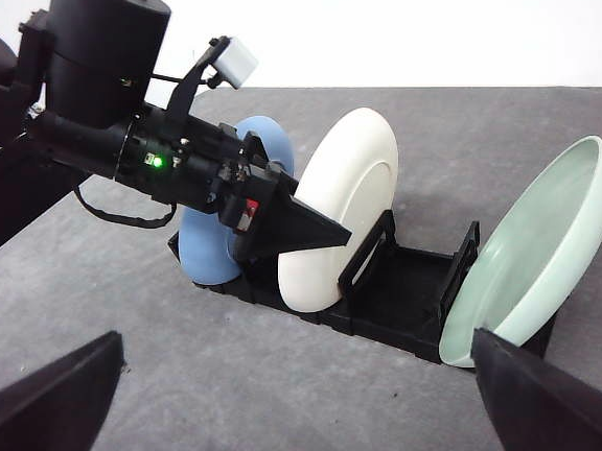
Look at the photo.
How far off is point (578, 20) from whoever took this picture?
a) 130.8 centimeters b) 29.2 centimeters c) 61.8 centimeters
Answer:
c
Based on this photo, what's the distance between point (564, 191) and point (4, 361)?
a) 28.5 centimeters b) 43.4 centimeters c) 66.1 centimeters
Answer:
c
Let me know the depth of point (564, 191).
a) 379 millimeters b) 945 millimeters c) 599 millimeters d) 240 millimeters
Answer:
a
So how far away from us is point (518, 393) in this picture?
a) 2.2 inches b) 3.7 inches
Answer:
b
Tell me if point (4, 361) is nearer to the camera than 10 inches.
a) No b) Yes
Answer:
a
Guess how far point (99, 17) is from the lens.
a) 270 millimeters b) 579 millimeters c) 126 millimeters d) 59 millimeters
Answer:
a
